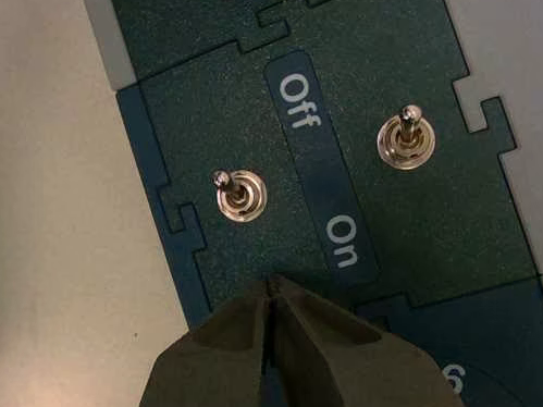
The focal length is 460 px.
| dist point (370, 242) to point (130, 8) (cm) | 11.2 |
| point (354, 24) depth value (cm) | 14.4 |
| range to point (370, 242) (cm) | 14.6 |
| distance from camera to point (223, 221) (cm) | 15.3 |
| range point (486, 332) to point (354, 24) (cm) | 10.1 |
